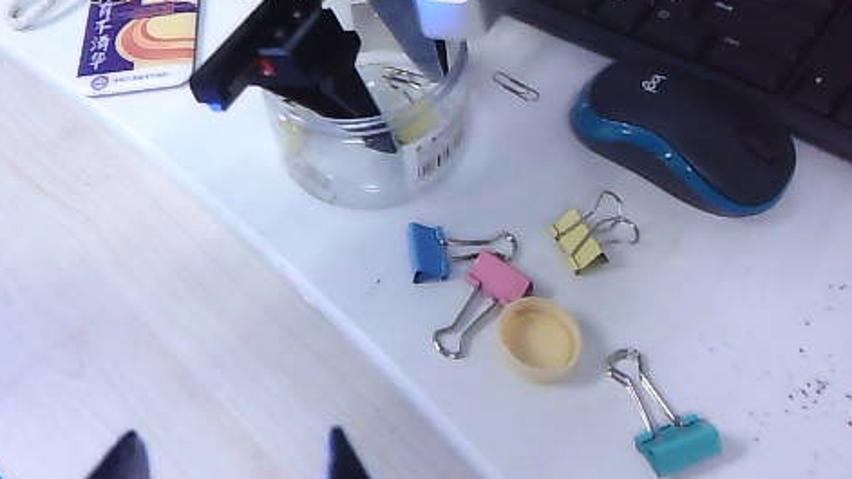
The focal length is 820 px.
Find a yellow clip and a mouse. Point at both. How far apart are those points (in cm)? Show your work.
Yellow clip: pixel (574, 230), depth ≈ 36.5 cm
Mouse: pixel (699, 140), depth ≈ 36.0 cm
Offset across the image ≈ 6.6 cm
Depth offset = 36.5 − 36.0 = 0.5 cm
Straight-line distance = √(offset across the image² + depth offset²) = √(6.6² + 0.5²) = 6.6 cm
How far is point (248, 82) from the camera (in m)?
0.311
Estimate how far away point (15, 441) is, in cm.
40.8
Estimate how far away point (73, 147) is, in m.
0.527
